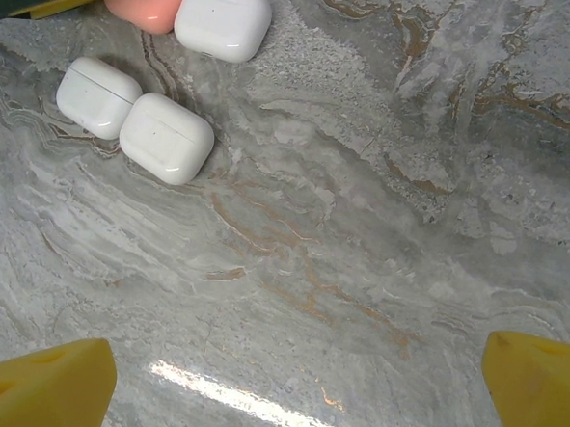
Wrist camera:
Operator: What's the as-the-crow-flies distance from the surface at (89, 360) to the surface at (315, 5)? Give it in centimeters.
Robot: 22.2
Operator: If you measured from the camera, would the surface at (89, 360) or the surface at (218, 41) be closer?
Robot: surface at (89, 360)
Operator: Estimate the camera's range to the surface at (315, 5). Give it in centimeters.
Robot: 22.7
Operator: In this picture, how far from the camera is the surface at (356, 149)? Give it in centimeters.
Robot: 20.9
